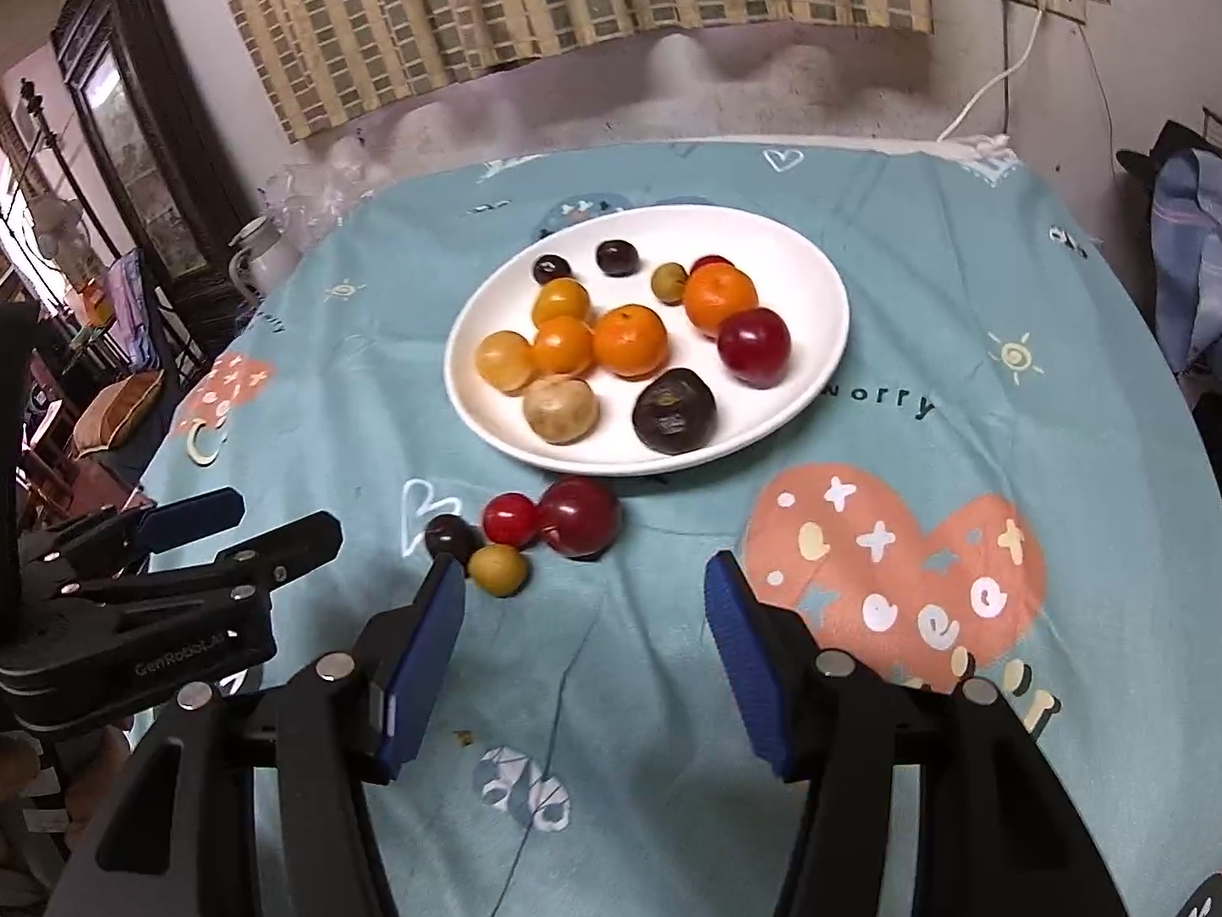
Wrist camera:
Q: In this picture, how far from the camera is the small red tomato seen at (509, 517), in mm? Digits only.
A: 249
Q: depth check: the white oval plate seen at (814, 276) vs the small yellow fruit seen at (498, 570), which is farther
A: white oval plate
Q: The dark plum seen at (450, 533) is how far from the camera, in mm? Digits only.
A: 251
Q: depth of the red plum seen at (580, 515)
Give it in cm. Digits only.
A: 23.3
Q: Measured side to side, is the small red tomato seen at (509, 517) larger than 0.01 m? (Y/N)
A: Y
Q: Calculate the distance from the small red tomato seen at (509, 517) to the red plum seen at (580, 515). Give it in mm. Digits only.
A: 39
